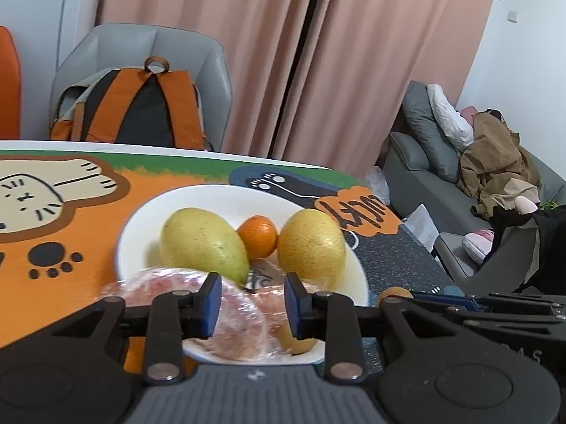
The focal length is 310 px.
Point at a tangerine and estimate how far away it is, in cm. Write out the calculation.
Pixel: (257, 236)
Opposite edges: (251, 217), (268, 256)
Apparent size = sqrt((268 - 251)**2 + (256 - 217)**2) = 43 px
Physical size ~ 3.8 cm
Distance = focal length * physical size / apparent size = 310 * 3.8 / 43 = 27.4 cm
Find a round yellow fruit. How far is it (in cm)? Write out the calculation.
Pixel: (311, 247)
Opposite edges: (279, 232), (346, 261)
Apparent size = sqrt((346 - 279)**2 + (261 - 232)**2) = 73 px
Physical size ~ 6.1 cm
Distance = focal length * physical size / apparent size = 310 * 6.1 / 73 = 25.9 cm
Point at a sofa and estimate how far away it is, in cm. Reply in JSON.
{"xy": [448, 177], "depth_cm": 171.5}
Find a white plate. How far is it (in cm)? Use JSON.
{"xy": [141, 228], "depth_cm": 24.3}
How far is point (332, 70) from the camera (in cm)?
153.1
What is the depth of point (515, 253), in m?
0.68
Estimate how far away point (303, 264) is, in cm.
24.0
